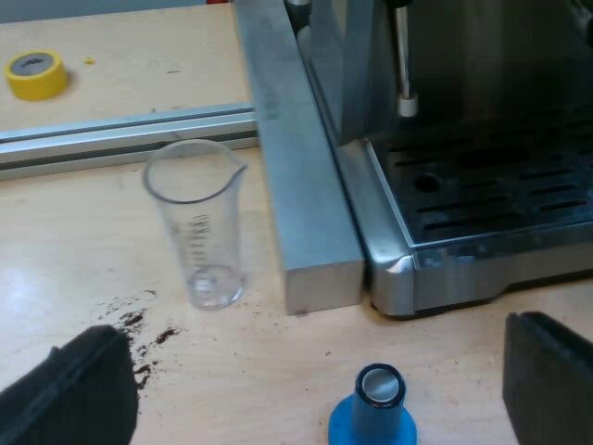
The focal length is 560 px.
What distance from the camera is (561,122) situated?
43.6cm

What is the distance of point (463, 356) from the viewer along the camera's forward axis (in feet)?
1.201

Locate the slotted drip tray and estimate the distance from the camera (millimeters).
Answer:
(500, 185), 389 millimeters

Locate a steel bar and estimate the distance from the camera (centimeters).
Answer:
(296, 167), 41.4 centimeters

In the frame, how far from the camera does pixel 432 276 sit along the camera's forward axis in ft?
1.162

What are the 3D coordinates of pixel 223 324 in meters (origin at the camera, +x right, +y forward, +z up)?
(-0.055, 0.385, -0.061)

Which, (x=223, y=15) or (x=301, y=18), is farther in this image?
(x=223, y=15)

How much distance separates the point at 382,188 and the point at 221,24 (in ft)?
1.195

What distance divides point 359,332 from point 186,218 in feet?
0.468

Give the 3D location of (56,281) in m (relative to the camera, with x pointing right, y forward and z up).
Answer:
(-0.180, 0.411, -0.033)

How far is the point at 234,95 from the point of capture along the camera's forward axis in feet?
1.832

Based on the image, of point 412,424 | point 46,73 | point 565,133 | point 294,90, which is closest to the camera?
point 412,424

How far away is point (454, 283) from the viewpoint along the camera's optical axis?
363mm

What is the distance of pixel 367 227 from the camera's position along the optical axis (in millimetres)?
373

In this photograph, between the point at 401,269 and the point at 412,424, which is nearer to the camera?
the point at 412,424

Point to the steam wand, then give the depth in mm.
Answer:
(405, 65), 378 mm

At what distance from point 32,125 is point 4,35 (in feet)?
0.613

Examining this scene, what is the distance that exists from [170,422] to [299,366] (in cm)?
8.6

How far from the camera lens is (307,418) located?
13.39 inches

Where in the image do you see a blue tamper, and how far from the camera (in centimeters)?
(372, 413), 26.7 centimeters

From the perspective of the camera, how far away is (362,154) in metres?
0.417

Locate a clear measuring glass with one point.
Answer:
(195, 222)
